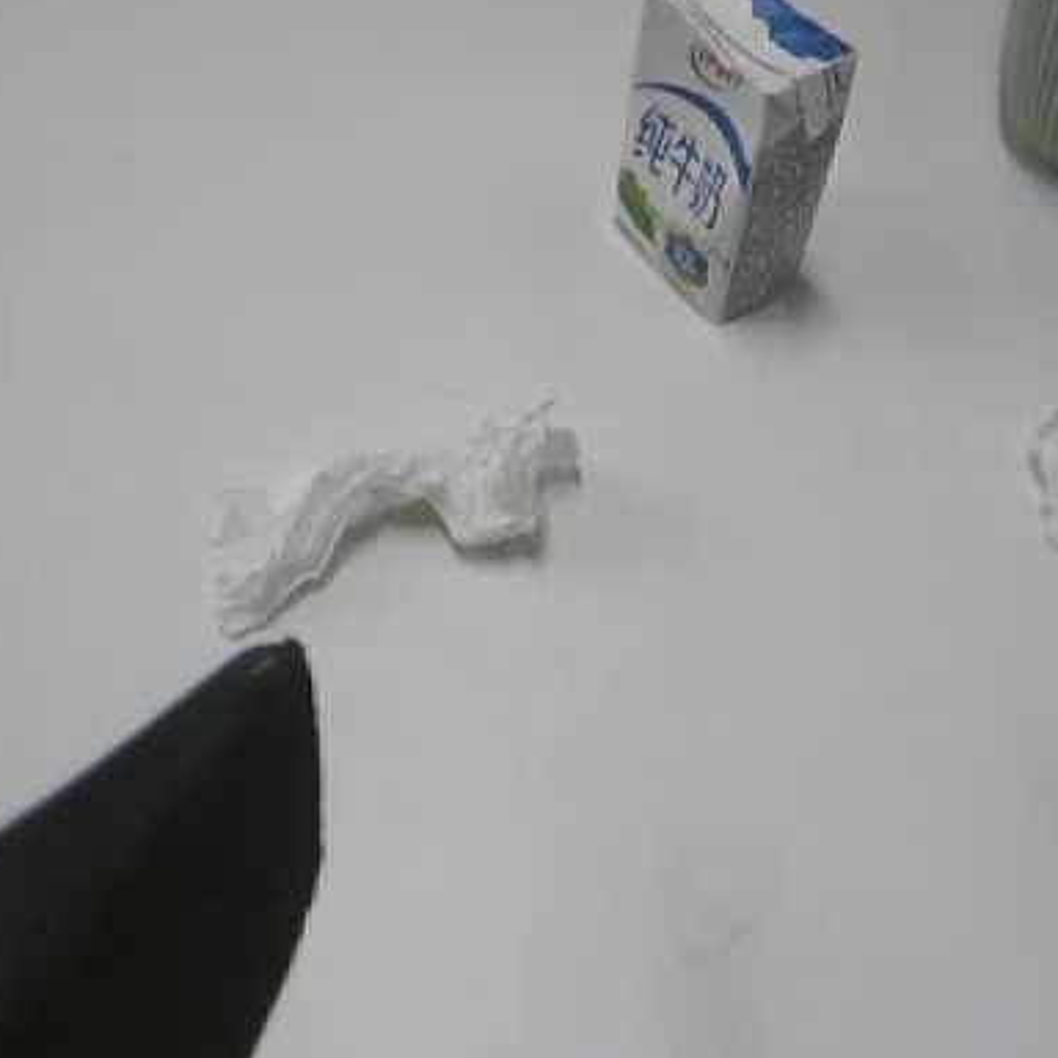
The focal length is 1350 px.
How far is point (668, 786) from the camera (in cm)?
35.5
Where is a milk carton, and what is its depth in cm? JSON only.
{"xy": [725, 139], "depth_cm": 41.2}
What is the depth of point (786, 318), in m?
0.47
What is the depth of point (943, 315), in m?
0.47
